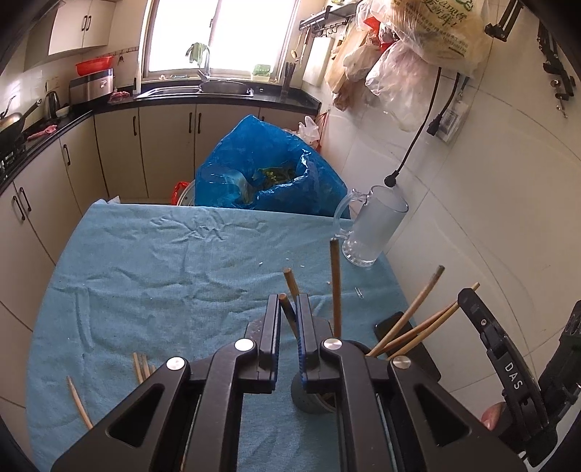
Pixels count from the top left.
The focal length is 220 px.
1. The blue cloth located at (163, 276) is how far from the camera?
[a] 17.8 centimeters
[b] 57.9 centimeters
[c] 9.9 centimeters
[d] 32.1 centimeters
d
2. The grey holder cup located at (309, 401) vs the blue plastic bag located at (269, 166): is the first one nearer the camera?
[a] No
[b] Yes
b
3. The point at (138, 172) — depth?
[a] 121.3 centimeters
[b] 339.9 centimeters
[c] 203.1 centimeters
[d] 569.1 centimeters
a
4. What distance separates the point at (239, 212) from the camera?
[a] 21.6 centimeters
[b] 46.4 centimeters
b
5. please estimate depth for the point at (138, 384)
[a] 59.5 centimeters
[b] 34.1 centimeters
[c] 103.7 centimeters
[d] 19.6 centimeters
d
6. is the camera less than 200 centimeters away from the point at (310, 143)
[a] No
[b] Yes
b
